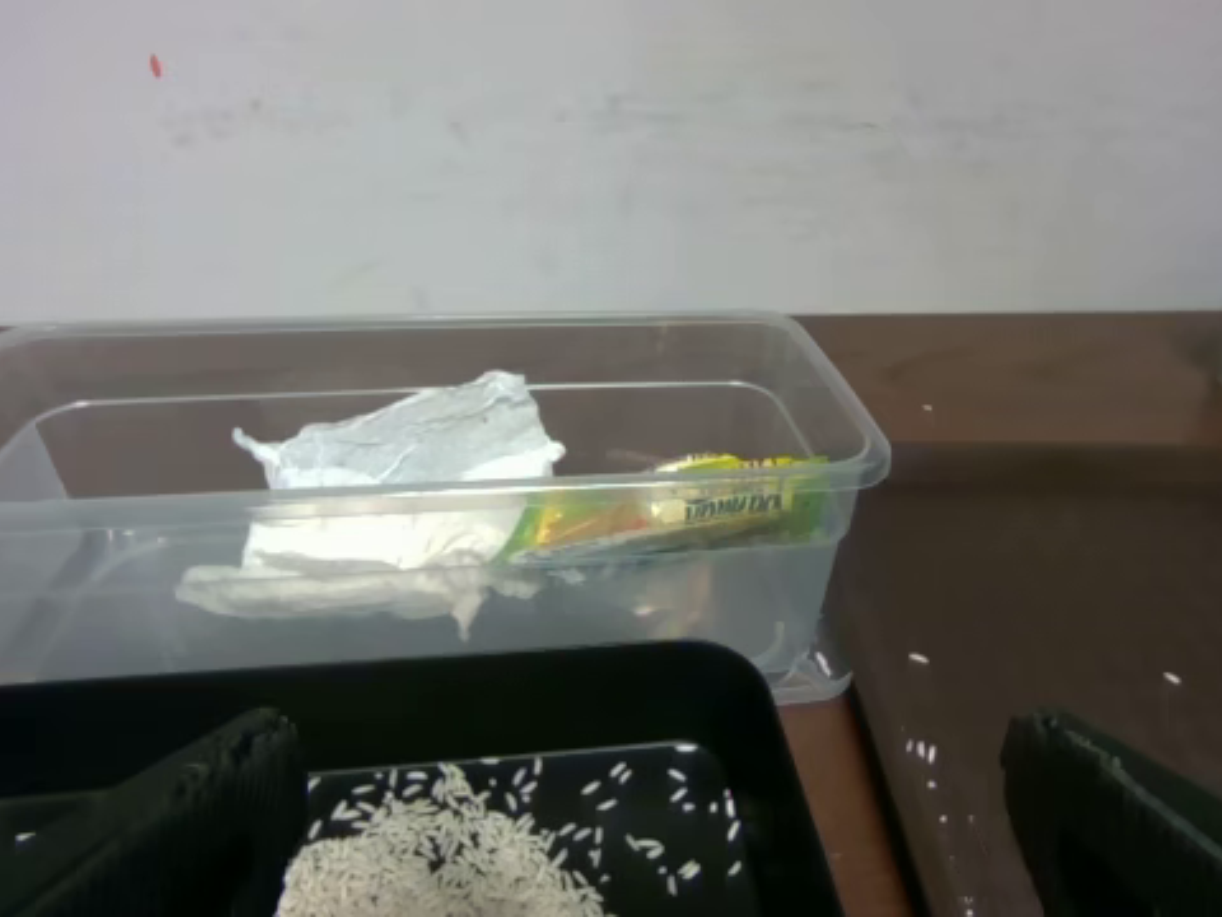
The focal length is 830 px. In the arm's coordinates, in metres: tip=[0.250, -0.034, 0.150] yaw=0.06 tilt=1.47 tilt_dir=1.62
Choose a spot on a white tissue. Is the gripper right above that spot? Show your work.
White tissue: at (395, 561)
Going straight down, the gripper lands: below the image
Error right in the image ≈ -0.079 m
Error up in the image ≈ 0.153 m
Image right, in the arm's axes = (cos(yaw), sin(yaw)) = (cos(0.06), sin(0.06)) = (0.998, 0.060)
Image up, in the arm's axes = (-sin(yaw), cos(yaw)) = (-0.060, 0.998)
Move = error right × image right + error up × image up = -0.079 × (0.998, 0.060) + 0.153 × (-0.060, 0.998) = (-0.088, 0.148) m
New position = tip + move = (0.250, -0.034) + (-0.088, 0.148) = (0.162, 0.114) m
Length of the move = √((-0.088)² + 0.148²) = 0.172 m
Lined up (within 0.02 m)? 0.172 ≥ 0.02, so no
